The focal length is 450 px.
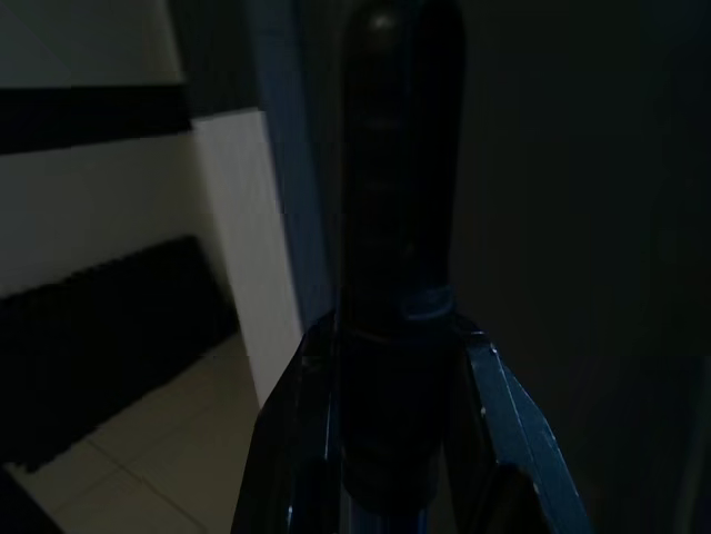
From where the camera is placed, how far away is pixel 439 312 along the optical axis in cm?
7.6

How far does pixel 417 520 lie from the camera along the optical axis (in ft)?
0.326

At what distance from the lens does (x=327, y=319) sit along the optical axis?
0.092 metres

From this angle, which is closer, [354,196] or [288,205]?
[354,196]

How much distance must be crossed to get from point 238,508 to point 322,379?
2.3 centimetres

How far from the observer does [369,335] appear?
3.10 inches

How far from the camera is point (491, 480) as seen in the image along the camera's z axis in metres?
0.064

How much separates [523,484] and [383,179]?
48 mm

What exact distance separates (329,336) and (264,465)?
0.091 ft

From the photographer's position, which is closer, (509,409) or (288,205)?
(509,409)

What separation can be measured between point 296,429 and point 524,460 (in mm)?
34

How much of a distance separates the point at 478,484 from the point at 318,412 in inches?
1.05

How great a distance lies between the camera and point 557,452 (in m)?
0.065

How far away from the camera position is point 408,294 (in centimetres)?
7.4

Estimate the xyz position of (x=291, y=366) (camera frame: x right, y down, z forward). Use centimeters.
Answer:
(-1.2, 1.8, 8.1)

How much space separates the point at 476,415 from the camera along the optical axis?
0.069 m

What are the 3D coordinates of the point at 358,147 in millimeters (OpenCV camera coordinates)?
(0, -18, 67)

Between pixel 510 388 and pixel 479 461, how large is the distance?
13 millimetres

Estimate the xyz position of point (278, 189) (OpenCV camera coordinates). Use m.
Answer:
(-0.103, -0.097, 0.575)

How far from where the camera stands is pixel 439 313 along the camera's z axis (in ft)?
0.251
